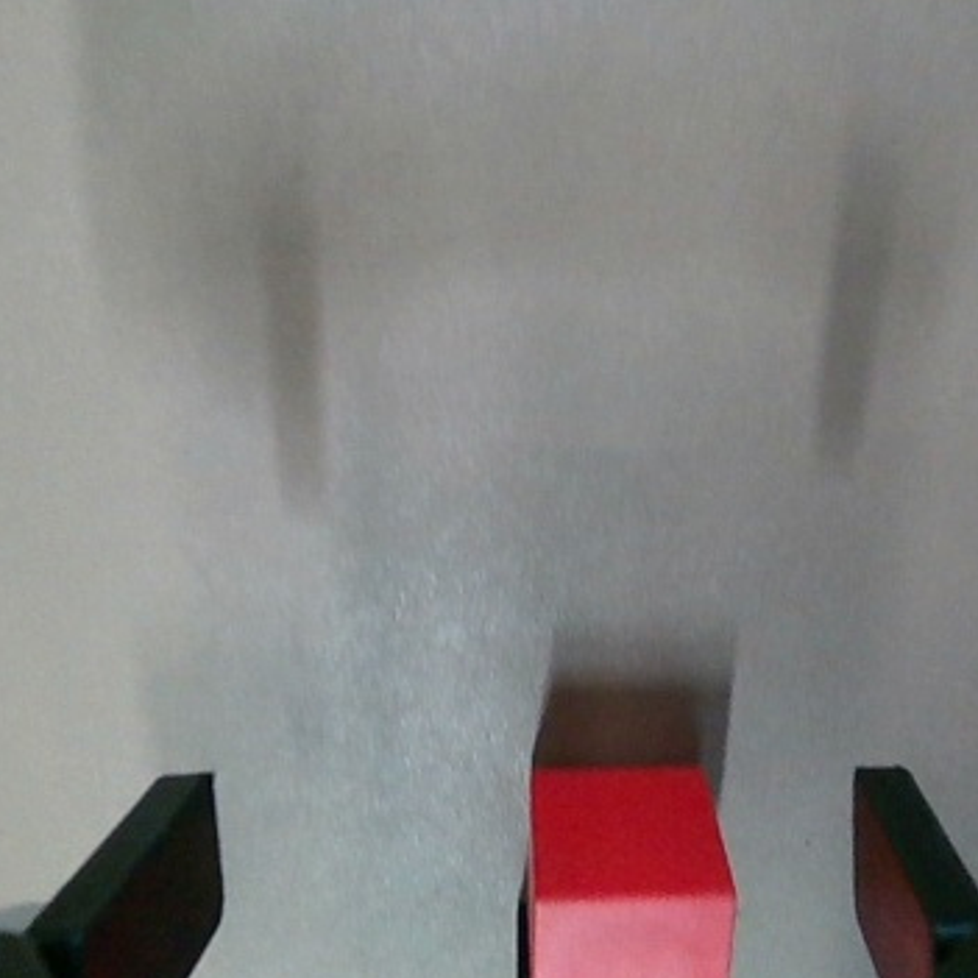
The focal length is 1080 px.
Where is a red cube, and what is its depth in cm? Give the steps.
Position in the image: (631, 879)
Edge pixels: (530, 909), (734, 909)
Size in pixels = 734 − 530 = 204 px
True size ≈ 3.4 cm
Depth = focal length × true size / size in pixels = 1080 × 3.4 / 204 = 18.0 cm
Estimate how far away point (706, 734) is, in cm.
21.3
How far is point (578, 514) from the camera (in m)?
0.196
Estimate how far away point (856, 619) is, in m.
0.207
